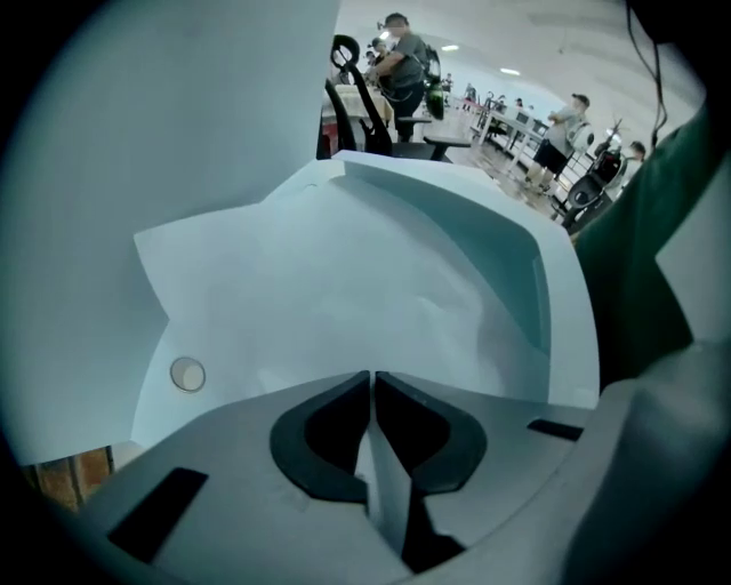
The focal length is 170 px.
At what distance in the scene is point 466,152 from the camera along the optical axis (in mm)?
2036

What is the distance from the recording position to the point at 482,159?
2.014 metres

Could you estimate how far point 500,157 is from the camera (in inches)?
83.81

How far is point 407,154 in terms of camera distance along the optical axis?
36.08 inches

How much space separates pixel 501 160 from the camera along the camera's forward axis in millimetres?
2078

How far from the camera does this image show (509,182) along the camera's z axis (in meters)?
1.803

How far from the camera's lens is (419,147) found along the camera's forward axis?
974 mm
